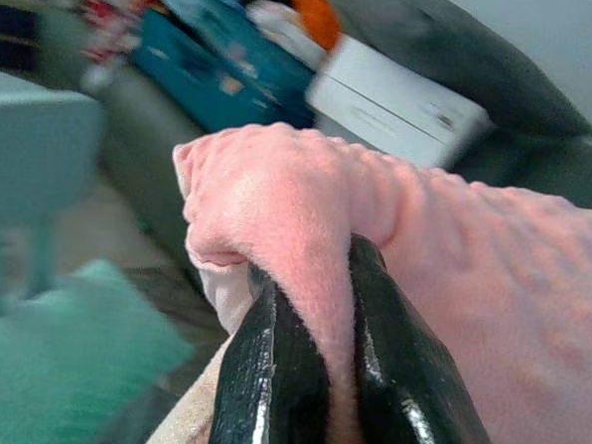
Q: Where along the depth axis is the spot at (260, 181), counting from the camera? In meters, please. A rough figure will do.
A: 0.08
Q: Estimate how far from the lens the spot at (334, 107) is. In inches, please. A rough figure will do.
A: 36
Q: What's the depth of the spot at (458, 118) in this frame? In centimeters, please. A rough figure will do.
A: 84
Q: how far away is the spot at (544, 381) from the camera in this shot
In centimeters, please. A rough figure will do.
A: 9
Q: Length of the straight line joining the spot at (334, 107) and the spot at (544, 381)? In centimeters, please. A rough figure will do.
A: 88
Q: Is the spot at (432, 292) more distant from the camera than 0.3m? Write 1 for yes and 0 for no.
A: 0
